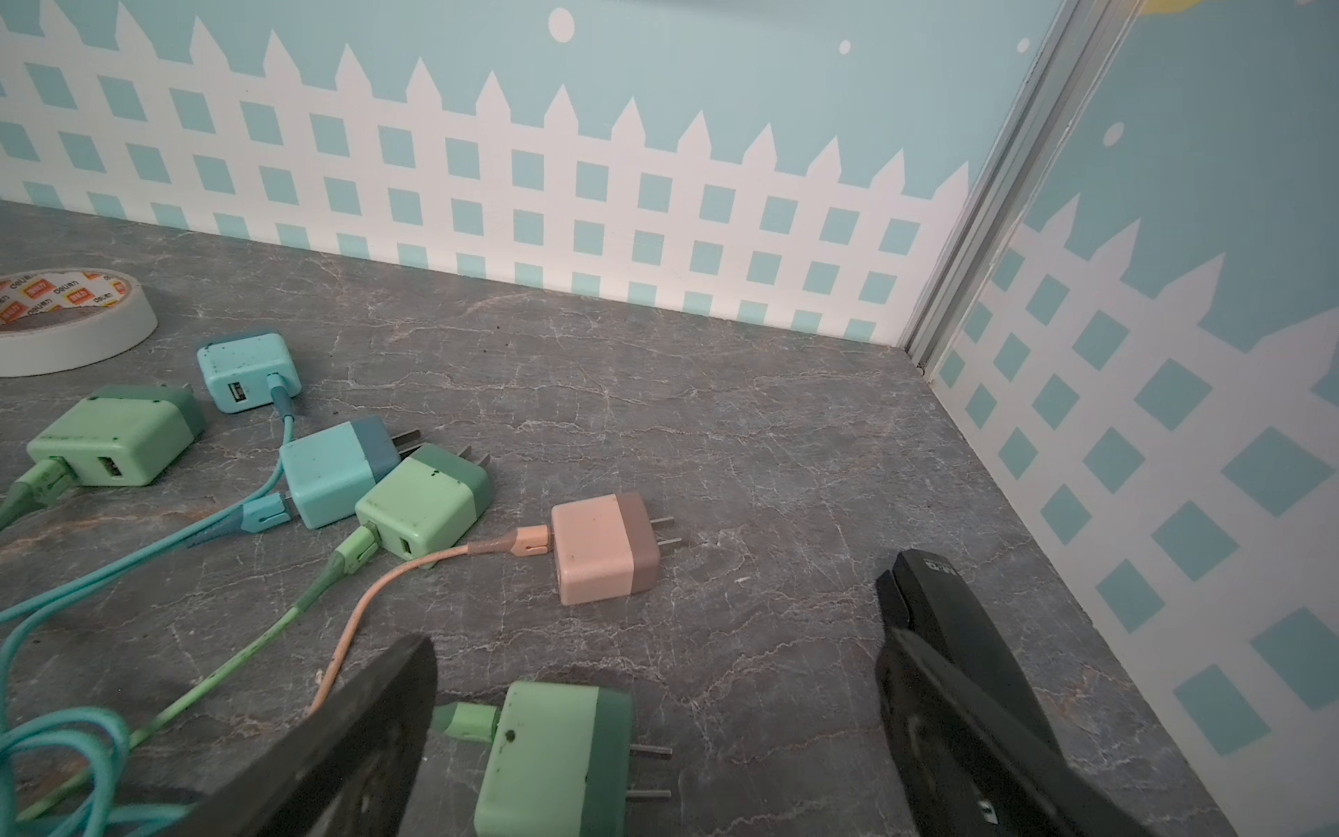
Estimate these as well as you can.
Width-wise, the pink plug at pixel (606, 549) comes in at 48 millimetres.
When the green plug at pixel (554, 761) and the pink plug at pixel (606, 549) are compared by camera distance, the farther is the pink plug.
